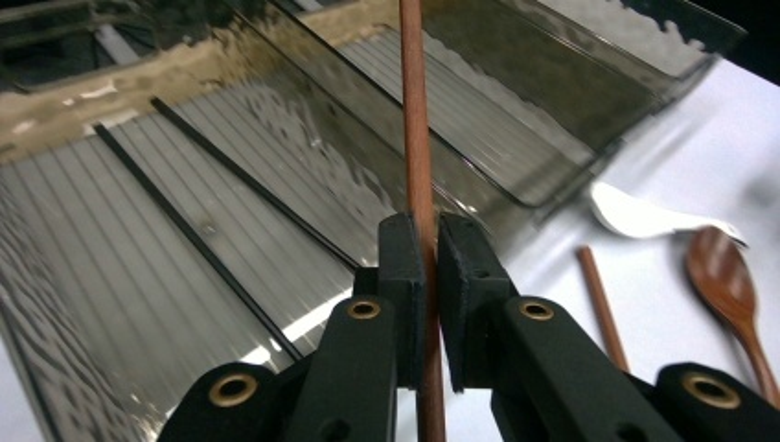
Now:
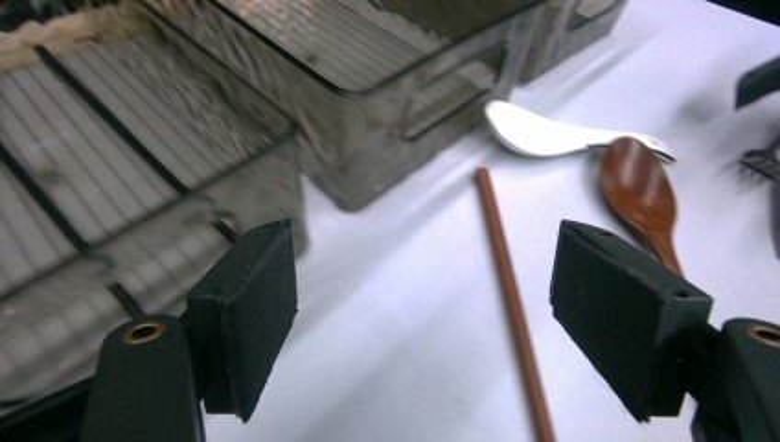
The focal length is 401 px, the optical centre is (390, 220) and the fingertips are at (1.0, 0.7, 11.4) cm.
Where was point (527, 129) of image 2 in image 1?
[622, 210]
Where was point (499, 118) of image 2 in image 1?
[602, 202]
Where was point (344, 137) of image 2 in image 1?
[503, 230]
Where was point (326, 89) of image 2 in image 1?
[505, 198]
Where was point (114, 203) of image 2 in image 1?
[270, 260]
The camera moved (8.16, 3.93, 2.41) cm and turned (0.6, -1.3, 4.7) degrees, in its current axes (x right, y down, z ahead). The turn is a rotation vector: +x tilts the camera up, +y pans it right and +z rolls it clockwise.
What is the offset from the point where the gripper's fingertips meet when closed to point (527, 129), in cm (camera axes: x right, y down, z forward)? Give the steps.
Match in image 1: (622, 210)
Lens distortion: small
Corrected for the turn = (622, 210) rotated by (-0.6, 1.3, -4.7) degrees = (633, 194)
Parallax in x = 633 - 527 = 106 px
Pixels from centre = 633 - 390 = 243 px
Depth = (focal length × move right - pixels from centre × move ahead) / parallax = (401 × 8.16 - 243 × 2.41) / 106 = (3272.16 - 585.63) / 106 = 2686.53 / 106 = 25.3 cm
Right of the camera = (x - centre x) × depth / focal length = (527 - 390) × 25.3 / 401 = 8.6 cm
Down from the camera = (y - centre y) × depth / focal length = (129 - 220) × 25.3 / 401 = -5.7 cm
From the fingertips = (right, down, depth) - fingertips = (8.6, -5.7, 25.3) - (1.0, 0.7, 11.4) = (7.6, -6.4, 13.9) cm
Would closing now pinch that exact spot? no
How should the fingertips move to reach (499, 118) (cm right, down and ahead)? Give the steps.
Match in image 1: (602, 202)
Lens distortion: small
Corrected for the turn = (602, 202) rotated by (-0.6, 1.3, -4.7) degrees = (612, 188)
Parallax in x = 612 - 499 = 113 px
Pixels from centre = 612 - 390 = 222 px
Depth = (focal length × move right - pixels from centre × move ahead) / parallax = (401 × 8.16 - 222 × 2.41) / 113 = (3272.16 - 535.02) / 113 = 2737.14 / 113 = 24.2 cm
Right of the camera = (x - centre x) × depth / focal length = (499 - 390) × 24.2 / 401 = 6.6 cm
Down from the camera = (y - centre y) × depth / focal length = (118 - 220) × 24.2 / 401 = -6.2 cm
From the fingertips = (right, down, depth) - fingertips = (6.6, -6.2, 24.2) - (1.0, 0.7, 11.4) = (5.6, -6.9, 12.8) cm
Would closing now pinch that exact spot? no
